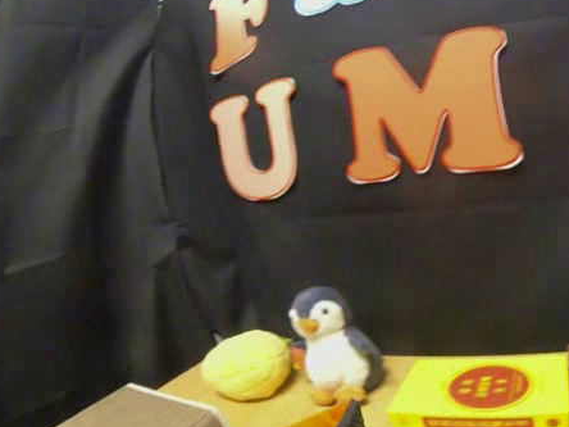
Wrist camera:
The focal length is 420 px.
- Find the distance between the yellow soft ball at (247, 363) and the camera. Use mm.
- 697 millimeters
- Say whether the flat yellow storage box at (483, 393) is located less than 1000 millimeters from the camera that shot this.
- yes
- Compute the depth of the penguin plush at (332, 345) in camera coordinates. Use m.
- 0.655 meters
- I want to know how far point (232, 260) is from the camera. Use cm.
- 124.0 centimeters
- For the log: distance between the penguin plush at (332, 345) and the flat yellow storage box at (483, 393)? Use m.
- 0.259 meters
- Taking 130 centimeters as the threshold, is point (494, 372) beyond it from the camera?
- no
